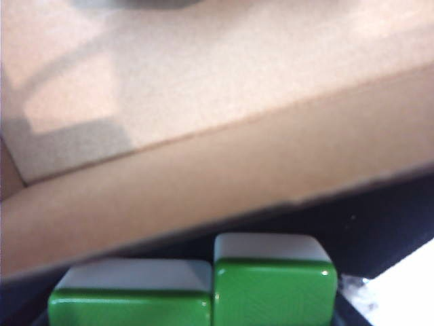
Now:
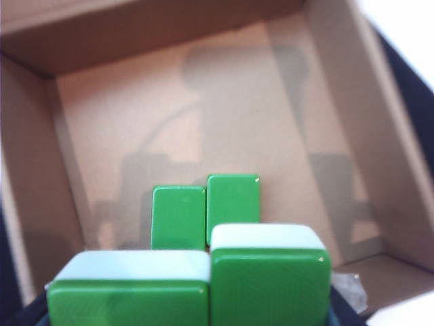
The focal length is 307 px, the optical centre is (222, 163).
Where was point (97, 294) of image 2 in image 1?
moved
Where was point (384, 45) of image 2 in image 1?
out of view
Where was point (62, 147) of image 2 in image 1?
out of view
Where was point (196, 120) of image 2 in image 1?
out of view
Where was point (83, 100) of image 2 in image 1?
out of view
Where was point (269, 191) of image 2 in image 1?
out of view
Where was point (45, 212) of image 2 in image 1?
out of view
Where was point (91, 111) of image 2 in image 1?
out of view
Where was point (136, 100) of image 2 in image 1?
out of view
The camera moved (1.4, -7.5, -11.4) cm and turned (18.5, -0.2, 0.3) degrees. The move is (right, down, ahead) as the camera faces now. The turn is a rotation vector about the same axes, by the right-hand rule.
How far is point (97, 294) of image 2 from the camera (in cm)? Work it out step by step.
Match in image 1: it moved, so can't triangulate
Depth ≈ 8.0 cm
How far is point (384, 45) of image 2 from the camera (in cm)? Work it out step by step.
Match in image 1: out of view, so can't triangulate
Depth ≈ 22.4 cm
